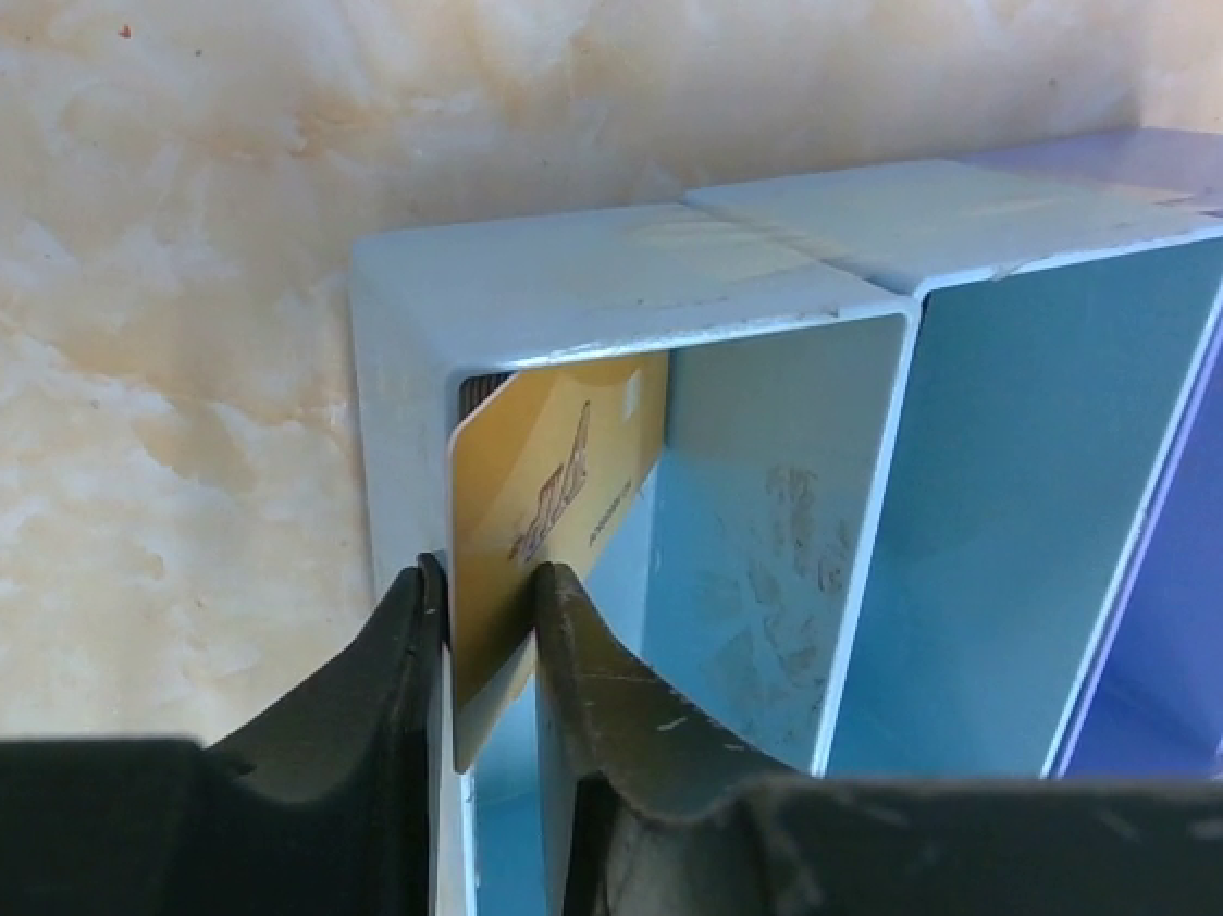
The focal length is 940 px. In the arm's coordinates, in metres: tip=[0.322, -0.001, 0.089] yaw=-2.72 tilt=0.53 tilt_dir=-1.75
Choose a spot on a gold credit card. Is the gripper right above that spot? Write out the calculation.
Gold credit card: at (553, 449)
Going straight down, the gripper lands at: (489, 587)
Gap right in the picture ≈ 0.012 m
Gap up in the picture ≈ 0.020 m
Picture right, in the arm's axes = (cos(yaw), sin(yaw)) = (cos(-2.72), sin(-2.72)) = (-0.912, -0.409)
Picture up, in the arm's axes = (-sin(yaw), cos(yaw)) = (0.409, -0.912)
Move = gap right × picture right + gap up × picture up = 0.012 × (-0.912, -0.409) + 0.020 × (0.409, -0.912) = (-0.003, -0.023) m
New position = tip + move = (0.322, -0.001) + (-0.003, -0.023) = (0.319, -0.024) m
Length of the move = √((-0.003)² + (-0.023)²) = 0.023 m
Lined up (within 0.02 m)? 0.023 ≥ 0.02, so no
